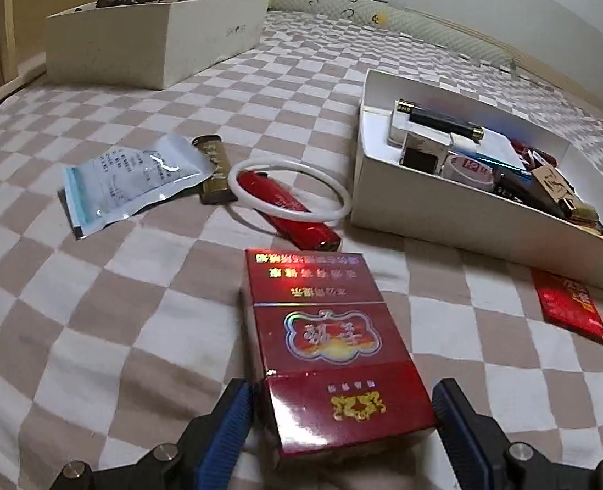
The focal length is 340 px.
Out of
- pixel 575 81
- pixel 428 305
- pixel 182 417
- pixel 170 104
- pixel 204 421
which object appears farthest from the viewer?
pixel 575 81

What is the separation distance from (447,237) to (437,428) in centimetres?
13.9

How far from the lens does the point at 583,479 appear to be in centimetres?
4.5

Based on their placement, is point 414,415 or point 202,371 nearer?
point 414,415

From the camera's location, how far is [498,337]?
154 mm

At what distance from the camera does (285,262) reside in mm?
142

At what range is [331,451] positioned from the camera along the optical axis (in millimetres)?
85

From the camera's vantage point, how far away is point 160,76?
14.02 inches

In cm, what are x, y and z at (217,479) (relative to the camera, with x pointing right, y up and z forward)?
(-2.4, -5.9, 7.1)

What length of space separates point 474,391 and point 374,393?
0.065m

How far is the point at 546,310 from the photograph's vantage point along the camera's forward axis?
17.0 cm

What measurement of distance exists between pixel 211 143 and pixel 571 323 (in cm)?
28.3

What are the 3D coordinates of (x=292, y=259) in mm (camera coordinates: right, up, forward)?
(-4, -6, 144)

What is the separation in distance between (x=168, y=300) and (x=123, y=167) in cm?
10.3

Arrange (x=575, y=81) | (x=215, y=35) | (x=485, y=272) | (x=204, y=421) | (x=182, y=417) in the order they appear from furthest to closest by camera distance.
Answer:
(x=575, y=81) → (x=215, y=35) → (x=485, y=272) → (x=182, y=417) → (x=204, y=421)

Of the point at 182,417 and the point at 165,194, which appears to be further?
the point at 165,194

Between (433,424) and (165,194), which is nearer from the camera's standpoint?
(433,424)

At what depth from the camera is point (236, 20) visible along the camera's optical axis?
0.446m

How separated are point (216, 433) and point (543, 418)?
0.149 meters

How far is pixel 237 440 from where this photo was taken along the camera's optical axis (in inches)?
3.52

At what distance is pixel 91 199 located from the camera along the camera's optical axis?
7.00 inches

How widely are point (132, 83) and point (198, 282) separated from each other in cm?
36.0

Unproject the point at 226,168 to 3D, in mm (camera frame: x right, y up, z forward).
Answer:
(-51, 52, 222)
